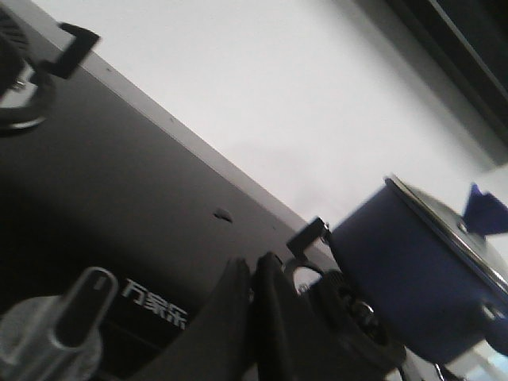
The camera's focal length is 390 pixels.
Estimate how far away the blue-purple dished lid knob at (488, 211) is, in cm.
35.4
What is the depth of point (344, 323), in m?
0.309
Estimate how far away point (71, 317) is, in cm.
14.7
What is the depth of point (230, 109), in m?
0.570
